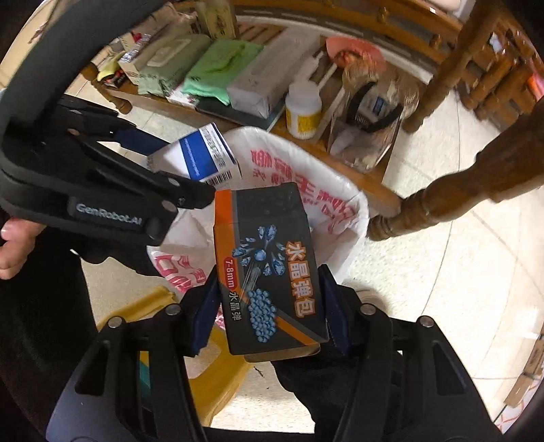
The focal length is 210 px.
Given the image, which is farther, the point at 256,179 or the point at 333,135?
the point at 256,179

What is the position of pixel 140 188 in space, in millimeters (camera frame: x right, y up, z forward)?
(-53, 12, 72)

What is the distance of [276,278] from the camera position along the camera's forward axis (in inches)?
3.86

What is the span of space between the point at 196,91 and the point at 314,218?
29.5 centimetres

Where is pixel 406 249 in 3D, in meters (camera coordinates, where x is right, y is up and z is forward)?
(0.318, -0.072, 0.417)

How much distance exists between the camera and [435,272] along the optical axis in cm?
39.9

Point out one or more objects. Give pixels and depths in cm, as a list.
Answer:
- medicine box [201, 156]: 13.5 cm

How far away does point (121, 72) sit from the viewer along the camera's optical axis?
0.351 meters

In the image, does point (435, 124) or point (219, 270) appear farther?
point (435, 124)

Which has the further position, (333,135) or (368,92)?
(333,135)

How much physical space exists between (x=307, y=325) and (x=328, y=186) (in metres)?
0.187

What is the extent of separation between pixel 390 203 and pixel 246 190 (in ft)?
0.796

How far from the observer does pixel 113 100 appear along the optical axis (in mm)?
487

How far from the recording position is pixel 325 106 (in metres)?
0.315

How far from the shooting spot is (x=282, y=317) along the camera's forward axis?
0.303 ft

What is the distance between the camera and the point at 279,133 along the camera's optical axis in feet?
1.002

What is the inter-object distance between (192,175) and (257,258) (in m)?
0.072

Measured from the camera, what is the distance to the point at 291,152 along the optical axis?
24.8 centimetres
